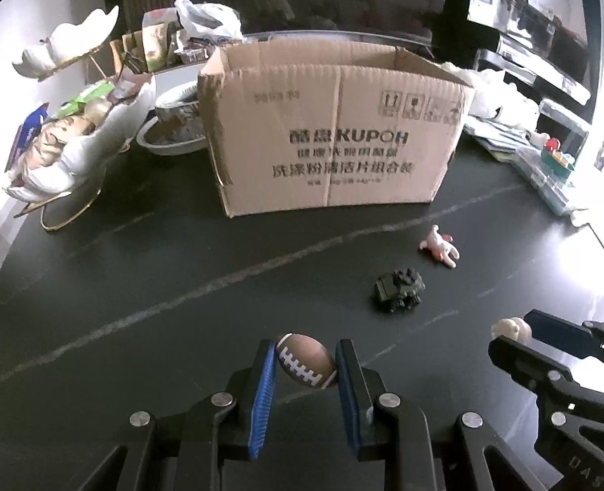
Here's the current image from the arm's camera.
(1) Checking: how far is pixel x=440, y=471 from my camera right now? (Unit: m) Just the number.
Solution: 0.09
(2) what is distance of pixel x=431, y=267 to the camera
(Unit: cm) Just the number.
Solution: 24
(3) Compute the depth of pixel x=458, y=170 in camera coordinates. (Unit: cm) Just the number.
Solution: 35
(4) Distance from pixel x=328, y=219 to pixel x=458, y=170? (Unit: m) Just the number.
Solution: 0.23
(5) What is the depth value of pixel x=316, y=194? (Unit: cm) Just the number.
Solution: 27
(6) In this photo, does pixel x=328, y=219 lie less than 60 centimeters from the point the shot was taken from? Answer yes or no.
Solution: yes
